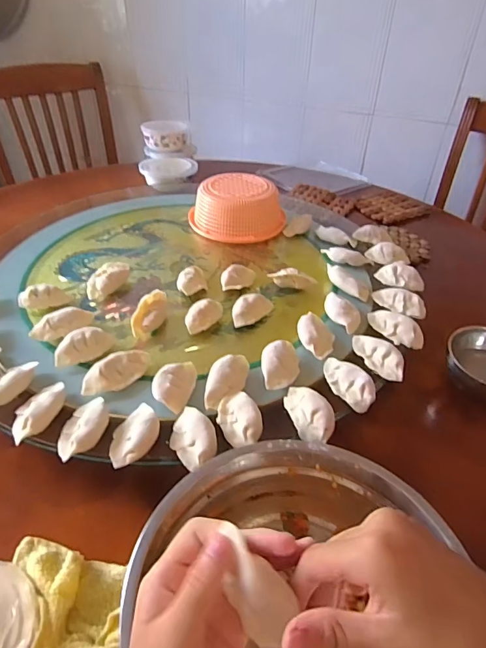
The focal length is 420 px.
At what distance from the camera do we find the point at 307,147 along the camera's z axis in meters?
1.359

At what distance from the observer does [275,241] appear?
28.69 inches

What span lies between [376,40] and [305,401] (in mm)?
1134

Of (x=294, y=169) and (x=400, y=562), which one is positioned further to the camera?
(x=294, y=169)

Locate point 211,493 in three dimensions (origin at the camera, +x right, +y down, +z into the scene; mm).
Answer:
(-28, 147, 363)

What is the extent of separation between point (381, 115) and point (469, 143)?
253 millimetres

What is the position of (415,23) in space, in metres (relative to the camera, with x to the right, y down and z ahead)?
(0.430, -0.750, 1.107)

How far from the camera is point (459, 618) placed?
192 mm

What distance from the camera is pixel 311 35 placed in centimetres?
120.8

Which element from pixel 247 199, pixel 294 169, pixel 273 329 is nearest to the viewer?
pixel 273 329

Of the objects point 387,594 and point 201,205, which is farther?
point 201,205

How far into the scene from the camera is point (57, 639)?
29.9 cm

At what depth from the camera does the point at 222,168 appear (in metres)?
1.112

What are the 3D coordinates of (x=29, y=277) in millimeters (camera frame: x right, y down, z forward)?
(-317, -69, 622)

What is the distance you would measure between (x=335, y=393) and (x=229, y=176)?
1.554ft

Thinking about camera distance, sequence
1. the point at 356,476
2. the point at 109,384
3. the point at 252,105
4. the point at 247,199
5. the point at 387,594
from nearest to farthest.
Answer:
the point at 387,594, the point at 356,476, the point at 109,384, the point at 247,199, the point at 252,105

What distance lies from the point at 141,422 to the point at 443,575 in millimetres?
278

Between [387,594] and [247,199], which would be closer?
[387,594]

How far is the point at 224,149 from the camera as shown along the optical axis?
1478 mm

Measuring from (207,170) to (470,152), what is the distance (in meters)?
0.688

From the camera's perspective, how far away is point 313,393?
433mm

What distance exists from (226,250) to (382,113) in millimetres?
832

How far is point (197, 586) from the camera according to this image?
209 mm
